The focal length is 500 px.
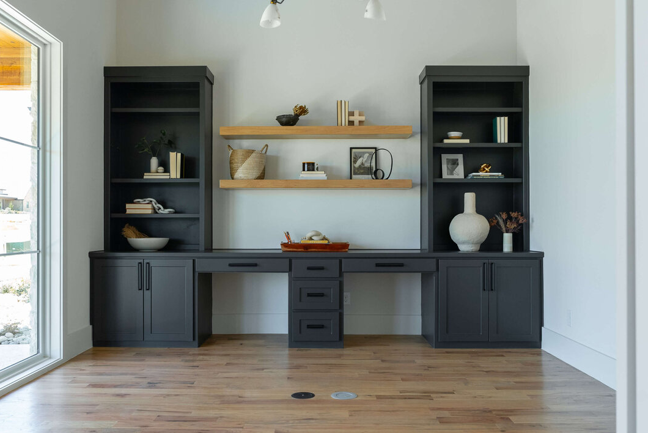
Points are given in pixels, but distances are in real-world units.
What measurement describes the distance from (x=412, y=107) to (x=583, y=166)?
1.71m

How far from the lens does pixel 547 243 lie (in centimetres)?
417

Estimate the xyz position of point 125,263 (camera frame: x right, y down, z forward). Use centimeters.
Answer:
(-168, 39, 416)

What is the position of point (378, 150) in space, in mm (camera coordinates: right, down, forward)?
(512, -624, 4763)

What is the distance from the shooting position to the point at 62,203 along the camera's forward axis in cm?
372

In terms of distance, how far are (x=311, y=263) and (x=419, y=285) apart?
121cm

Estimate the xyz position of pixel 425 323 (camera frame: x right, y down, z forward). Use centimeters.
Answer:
(92, 98, 459)

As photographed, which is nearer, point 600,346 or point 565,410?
point 565,410

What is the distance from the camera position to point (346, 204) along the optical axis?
477 cm

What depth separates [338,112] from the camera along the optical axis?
15.0ft

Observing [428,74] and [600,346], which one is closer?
[600,346]

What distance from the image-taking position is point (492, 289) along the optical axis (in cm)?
421

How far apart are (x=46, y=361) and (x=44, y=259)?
2.44 feet

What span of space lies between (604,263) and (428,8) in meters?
2.87

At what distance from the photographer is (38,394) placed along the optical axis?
2.98m

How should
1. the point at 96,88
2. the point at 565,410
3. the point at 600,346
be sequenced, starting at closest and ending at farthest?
the point at 565,410, the point at 600,346, the point at 96,88

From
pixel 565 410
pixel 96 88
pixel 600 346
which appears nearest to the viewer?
pixel 565 410

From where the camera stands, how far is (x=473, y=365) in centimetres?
368

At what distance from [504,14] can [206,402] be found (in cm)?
432

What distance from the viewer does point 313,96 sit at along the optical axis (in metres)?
4.79

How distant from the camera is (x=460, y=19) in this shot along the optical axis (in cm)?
483

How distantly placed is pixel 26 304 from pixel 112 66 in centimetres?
220

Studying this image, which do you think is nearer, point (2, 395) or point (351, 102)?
point (2, 395)
